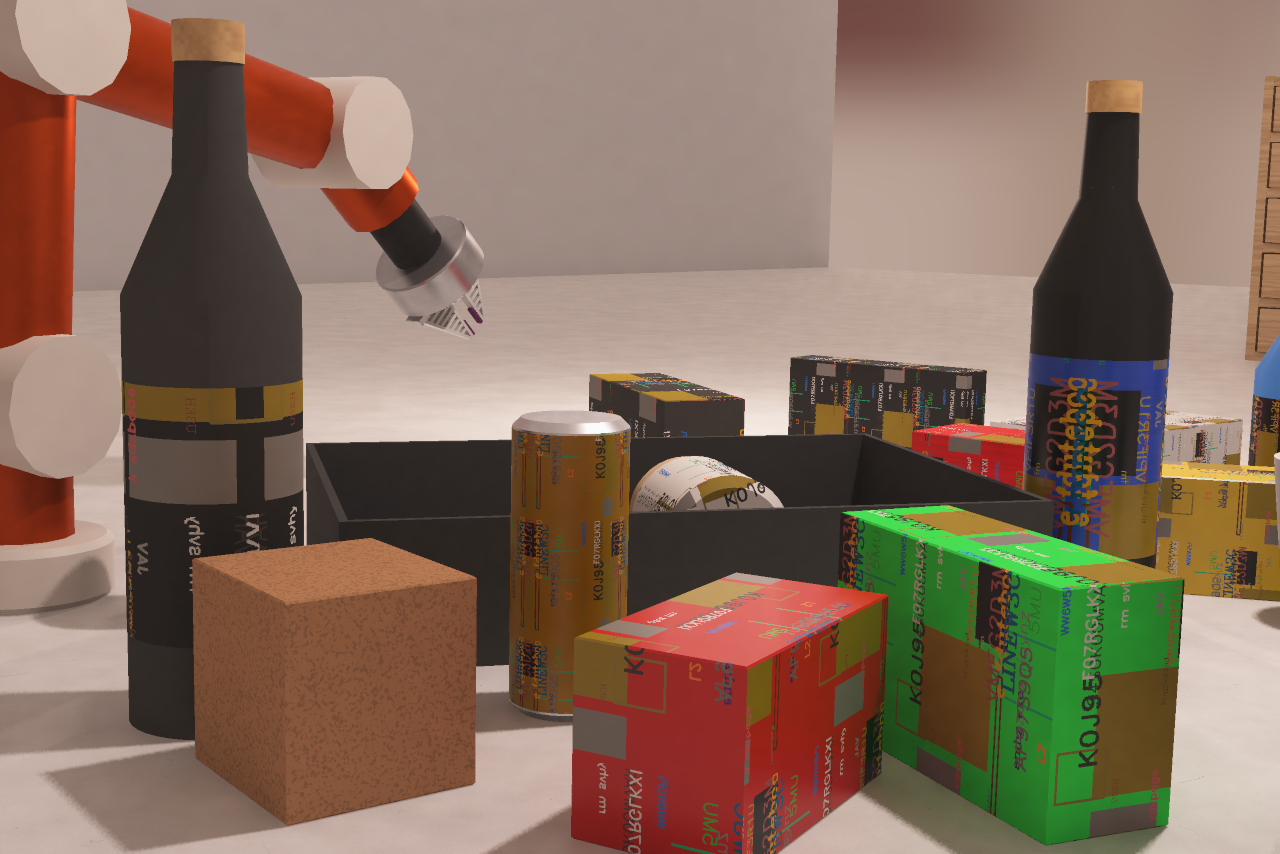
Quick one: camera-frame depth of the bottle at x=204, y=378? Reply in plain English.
About 0.673 meters from the camera.
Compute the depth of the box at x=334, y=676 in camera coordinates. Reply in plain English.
Approximately 0.605 meters.
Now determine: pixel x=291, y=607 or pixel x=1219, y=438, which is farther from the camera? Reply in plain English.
Pixel x=1219, y=438 is further.
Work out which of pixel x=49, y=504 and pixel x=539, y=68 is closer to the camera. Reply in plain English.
The nearer one is pixel x=49, y=504.
